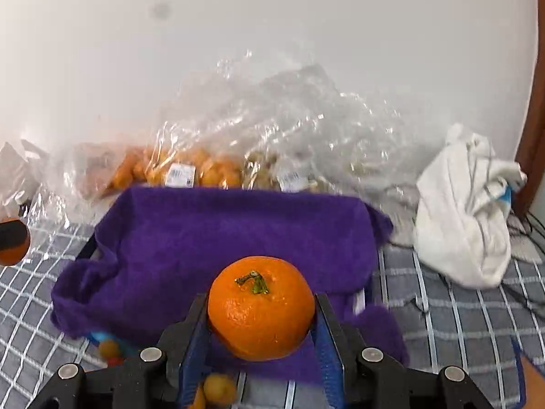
* **the large orange at column 261, row 301 width, estimated (cm):** 3.9
* **spatial distance the large orange at column 261, row 301 to the white cloth at column 461, row 232 (cm):** 25.1
